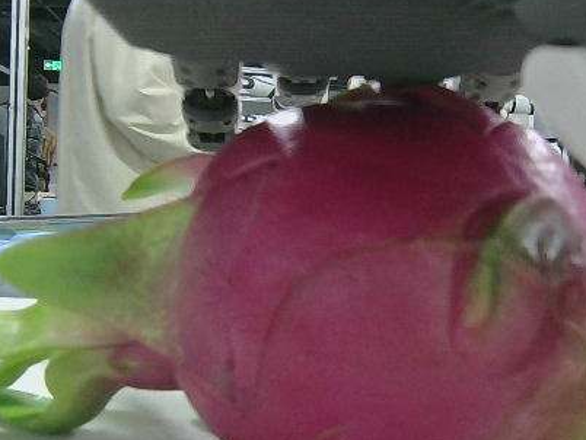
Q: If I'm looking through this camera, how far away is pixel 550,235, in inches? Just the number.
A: 4.8
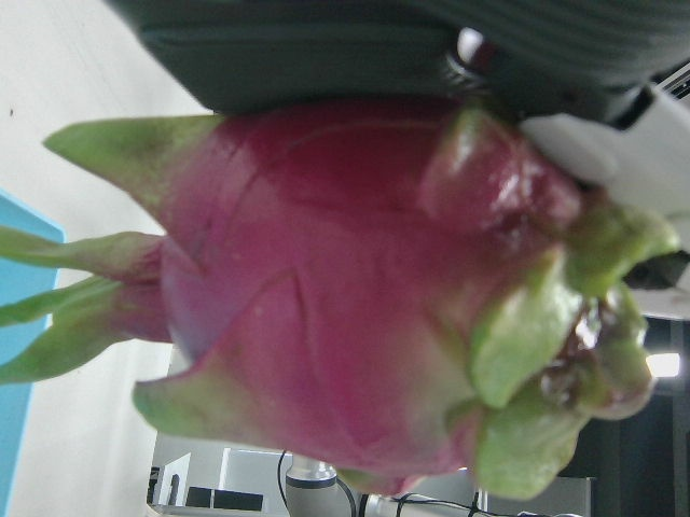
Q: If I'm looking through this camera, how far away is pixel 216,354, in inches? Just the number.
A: 4.1
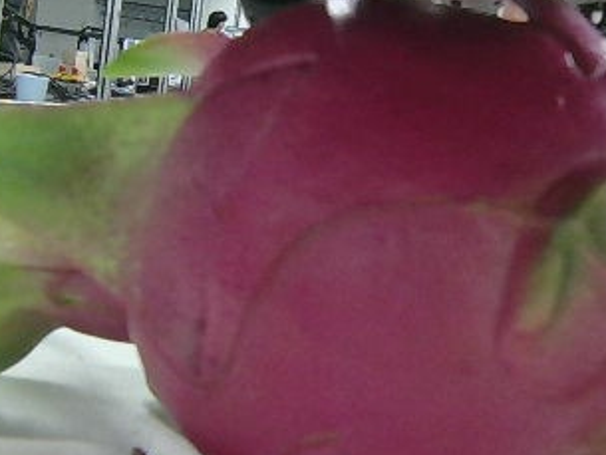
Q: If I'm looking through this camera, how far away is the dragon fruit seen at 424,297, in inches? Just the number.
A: 4.6
